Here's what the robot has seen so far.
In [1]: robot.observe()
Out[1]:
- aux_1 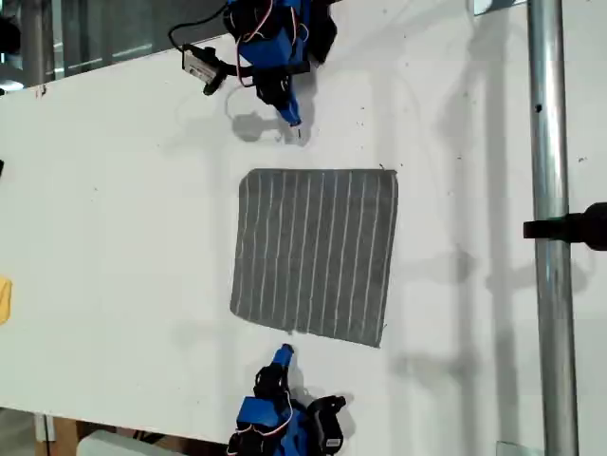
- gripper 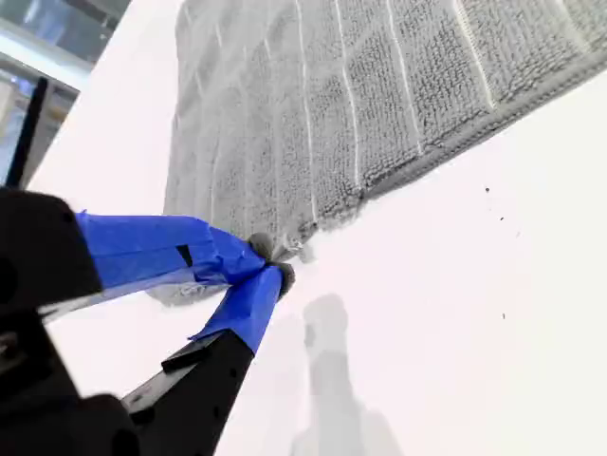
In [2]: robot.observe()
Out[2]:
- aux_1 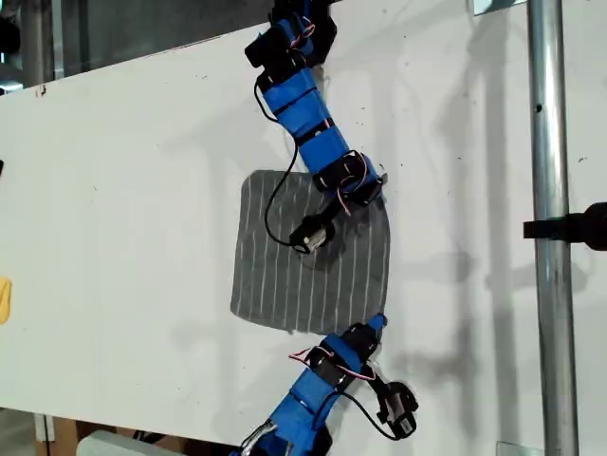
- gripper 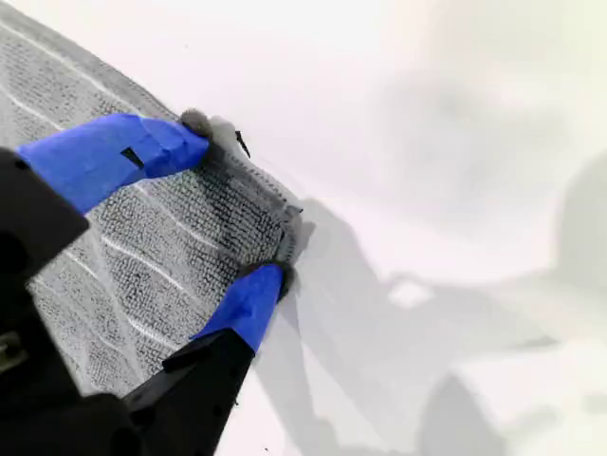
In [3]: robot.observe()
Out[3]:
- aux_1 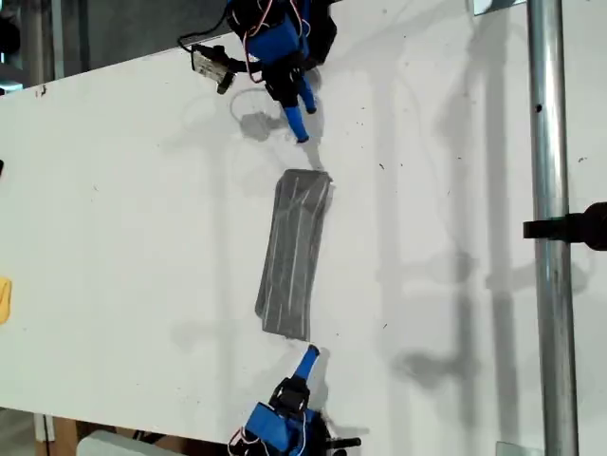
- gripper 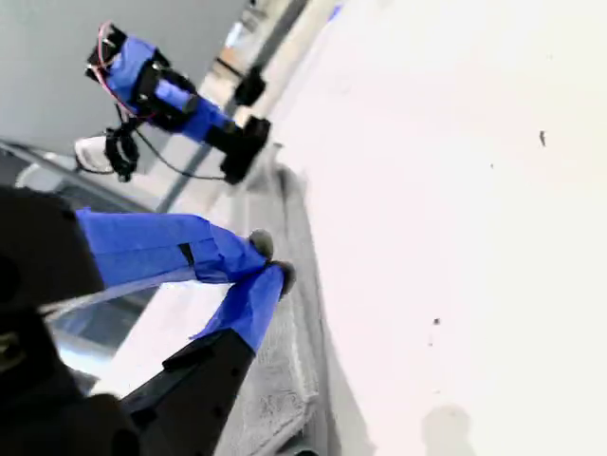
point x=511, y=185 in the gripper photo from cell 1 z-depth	0.111 m.
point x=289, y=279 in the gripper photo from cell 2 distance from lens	0.126 m.
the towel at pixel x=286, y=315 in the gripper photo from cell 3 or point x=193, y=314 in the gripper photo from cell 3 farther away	Point x=193, y=314 in the gripper photo from cell 3.
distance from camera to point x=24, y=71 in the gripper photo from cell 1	1.815 m.
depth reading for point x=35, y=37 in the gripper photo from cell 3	0.688 m.
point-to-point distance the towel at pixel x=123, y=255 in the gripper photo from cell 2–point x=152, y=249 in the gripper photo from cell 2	0.015 m.
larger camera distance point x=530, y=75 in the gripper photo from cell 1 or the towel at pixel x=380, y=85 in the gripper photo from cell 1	The towel at pixel x=380, y=85 in the gripper photo from cell 1.
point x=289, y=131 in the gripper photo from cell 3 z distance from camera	0.463 m.
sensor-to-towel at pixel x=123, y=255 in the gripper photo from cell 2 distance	0.157 m.
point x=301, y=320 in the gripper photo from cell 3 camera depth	0.246 m.
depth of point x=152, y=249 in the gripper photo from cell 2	0.149 m.
